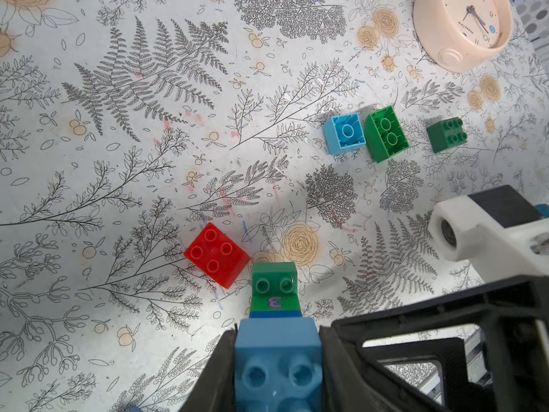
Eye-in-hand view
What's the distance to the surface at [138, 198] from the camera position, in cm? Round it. approximately 20 centimeters
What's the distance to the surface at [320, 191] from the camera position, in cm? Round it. approximately 24 centimeters
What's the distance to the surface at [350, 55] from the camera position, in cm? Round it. approximately 27 centimeters
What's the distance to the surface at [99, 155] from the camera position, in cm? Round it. approximately 19 centimeters
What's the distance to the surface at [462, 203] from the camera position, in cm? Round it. approximately 15 centimeters
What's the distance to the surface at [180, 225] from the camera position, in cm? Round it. approximately 20 centimeters
